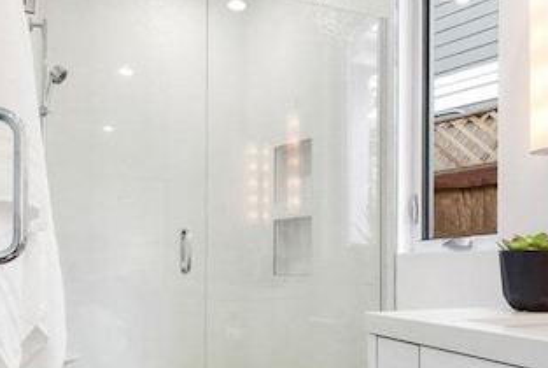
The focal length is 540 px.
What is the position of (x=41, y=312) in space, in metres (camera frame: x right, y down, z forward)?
(-0.48, 0.27, 1.08)

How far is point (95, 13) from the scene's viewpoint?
2.60 m

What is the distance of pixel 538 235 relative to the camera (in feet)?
4.64

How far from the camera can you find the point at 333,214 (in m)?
2.50

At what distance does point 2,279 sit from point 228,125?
1808 millimetres

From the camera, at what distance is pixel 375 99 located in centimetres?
240

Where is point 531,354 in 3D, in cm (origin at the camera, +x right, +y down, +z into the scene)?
(43, 29, 88)

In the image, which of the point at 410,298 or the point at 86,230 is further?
the point at 86,230

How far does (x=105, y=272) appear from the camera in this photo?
8.15 feet

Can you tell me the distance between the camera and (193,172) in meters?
2.61

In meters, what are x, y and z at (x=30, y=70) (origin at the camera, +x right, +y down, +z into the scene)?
(-0.54, -0.24, 1.24)

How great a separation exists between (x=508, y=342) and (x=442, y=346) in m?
0.18

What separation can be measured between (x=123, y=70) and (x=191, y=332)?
128 centimetres

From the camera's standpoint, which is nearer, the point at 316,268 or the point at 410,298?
the point at 410,298

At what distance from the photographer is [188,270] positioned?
2.52 m

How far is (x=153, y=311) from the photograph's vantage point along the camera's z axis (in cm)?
254

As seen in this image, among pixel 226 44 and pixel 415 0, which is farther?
pixel 226 44

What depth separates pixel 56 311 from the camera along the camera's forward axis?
1147 mm

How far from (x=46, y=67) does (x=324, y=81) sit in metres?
1.22

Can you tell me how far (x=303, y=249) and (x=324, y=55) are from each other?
918 mm

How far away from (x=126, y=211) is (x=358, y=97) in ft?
3.90
